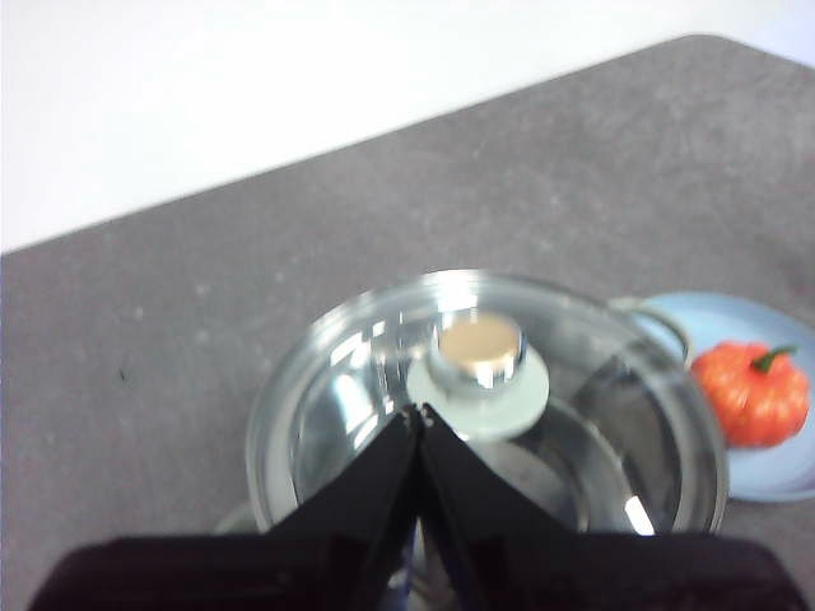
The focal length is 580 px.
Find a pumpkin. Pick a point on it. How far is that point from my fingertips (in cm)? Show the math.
Where the fingertips would meet: pixel (416, 423), depth ~ 13.3 cm
Pumpkin: pixel (751, 391), depth ~ 40.8 cm
Forward = object depth - fingertip depth = 40.8 - 13.3 = 27.5 cm
Right of the fingertips ~ 23.5 cm
Down from the fingertips ~ 3.3 cm
Distance = sqrt(forward**2 + right**2 + down**2) = sqrt(27.5**2 + 23.5**2 + 3.3**2) = 36.3 cm
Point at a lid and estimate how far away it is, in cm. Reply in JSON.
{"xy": [345, 393], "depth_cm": 36.1}
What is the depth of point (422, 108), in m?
0.854
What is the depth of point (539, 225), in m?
0.657
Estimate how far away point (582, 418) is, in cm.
37.4
